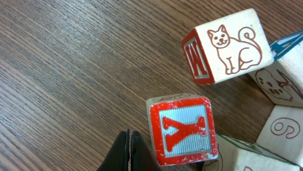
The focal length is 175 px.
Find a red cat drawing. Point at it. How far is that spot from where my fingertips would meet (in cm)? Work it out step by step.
Where the fingertips would meet: at (129, 139), depth ≈ 9.5 cm
Red cat drawing: at (228, 46), depth ≈ 8.3 cm
Ahead = object depth − fingertip depth = 8.3 − 9.5 = -1.2 cm
Right of the fingertips ≈ 4.8 cm
Down from the fingertips ≈ -4.9 cm
Distance = √(ahead² + right² + down²) = √((-1.2)² + 4.8² + (-4.9)²) = 7.0 cm
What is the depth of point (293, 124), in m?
0.09
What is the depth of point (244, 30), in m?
0.08
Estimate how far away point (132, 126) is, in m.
0.11
